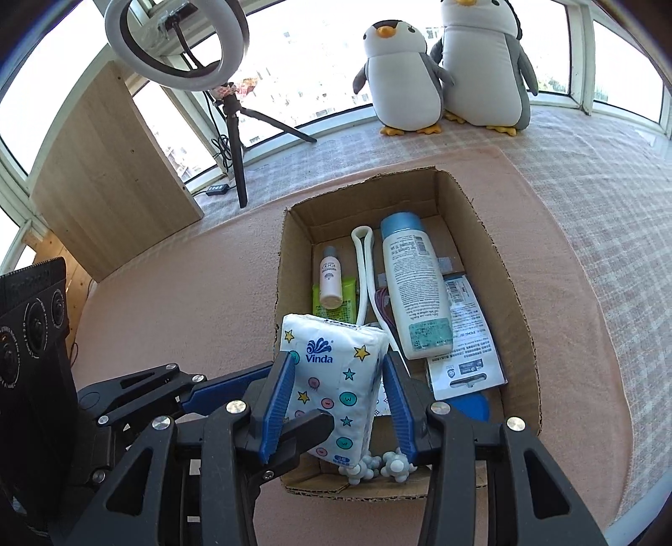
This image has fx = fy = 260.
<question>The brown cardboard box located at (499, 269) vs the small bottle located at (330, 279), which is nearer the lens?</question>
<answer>brown cardboard box</answer>
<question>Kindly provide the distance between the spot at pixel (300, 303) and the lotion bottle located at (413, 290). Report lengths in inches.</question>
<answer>4.0</answer>
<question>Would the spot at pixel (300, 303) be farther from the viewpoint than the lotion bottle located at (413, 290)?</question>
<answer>yes</answer>
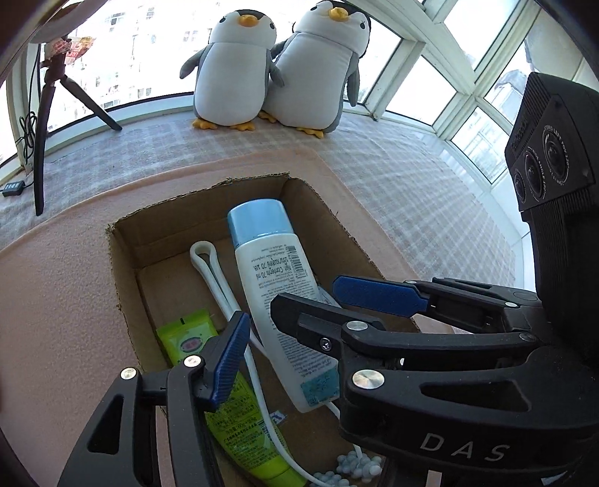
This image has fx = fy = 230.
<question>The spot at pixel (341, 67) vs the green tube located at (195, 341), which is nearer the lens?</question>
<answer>green tube located at (195, 341)</answer>
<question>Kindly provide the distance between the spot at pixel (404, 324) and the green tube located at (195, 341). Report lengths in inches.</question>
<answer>6.4</answer>
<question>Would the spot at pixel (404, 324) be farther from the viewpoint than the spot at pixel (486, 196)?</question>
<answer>no</answer>
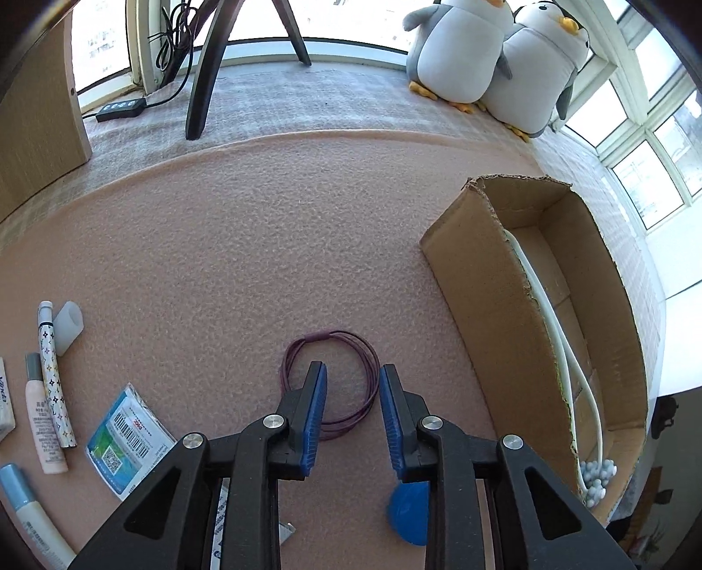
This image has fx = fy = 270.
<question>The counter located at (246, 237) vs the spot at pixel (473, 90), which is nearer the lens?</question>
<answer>counter located at (246, 237)</answer>
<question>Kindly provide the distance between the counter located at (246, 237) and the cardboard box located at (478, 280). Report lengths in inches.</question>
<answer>5.1</answer>
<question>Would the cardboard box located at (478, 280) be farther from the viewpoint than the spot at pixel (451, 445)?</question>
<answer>yes</answer>
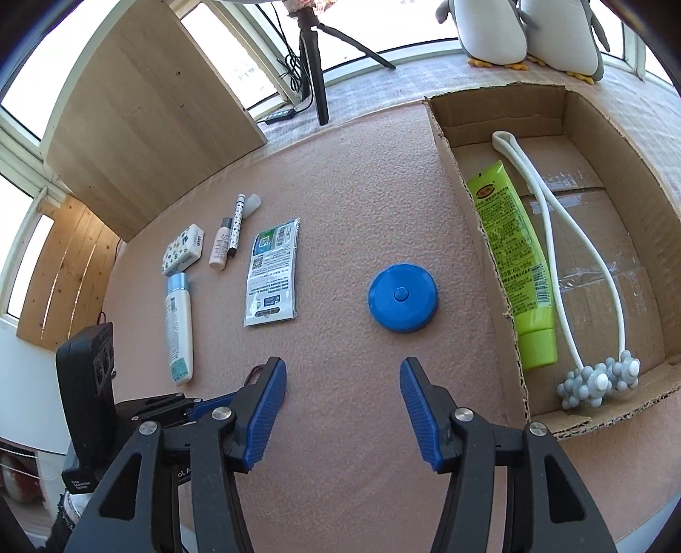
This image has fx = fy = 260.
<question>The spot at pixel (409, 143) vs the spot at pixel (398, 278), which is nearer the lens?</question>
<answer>spot at pixel (398, 278)</answer>
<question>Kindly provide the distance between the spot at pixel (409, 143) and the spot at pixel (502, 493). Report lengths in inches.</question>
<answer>12.9</answer>
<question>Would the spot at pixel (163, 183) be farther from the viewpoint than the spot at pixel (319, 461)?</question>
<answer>yes</answer>
